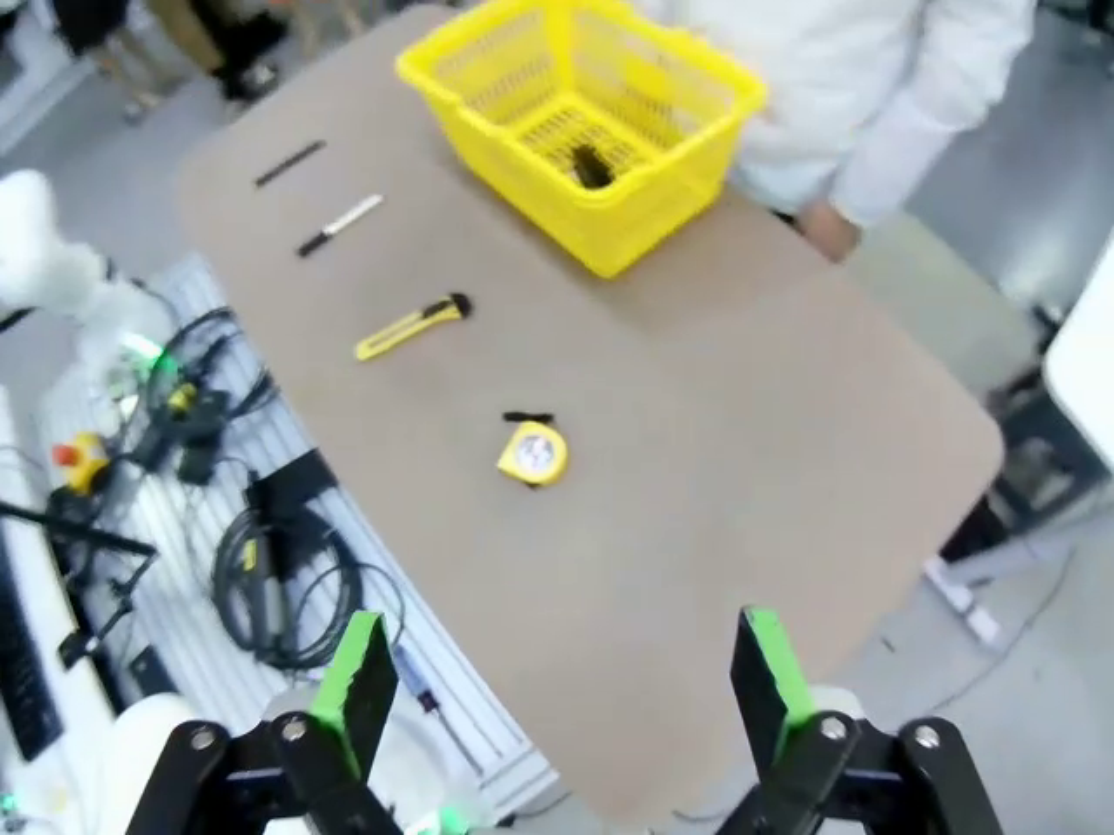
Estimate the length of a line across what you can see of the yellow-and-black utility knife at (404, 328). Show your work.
Actual size: about 14.3 cm
Endpoints: (356, 350), (469, 300)
Apparent size = sqrt((469 - 356)^2 + (350 - 300)^2) = 124 px
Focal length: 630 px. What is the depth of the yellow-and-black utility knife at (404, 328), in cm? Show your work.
Depth = focal length * actual size / apparent size = 630 * 14.3 / 124 = 72.7 cm
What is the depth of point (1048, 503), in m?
1.267
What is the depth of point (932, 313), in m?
1.666
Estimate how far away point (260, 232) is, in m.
0.803
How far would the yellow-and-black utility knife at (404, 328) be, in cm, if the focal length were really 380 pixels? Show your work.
Depth = focal length * actual size / apparent size = 380 * 14.3 / 124 = 43.8 cm
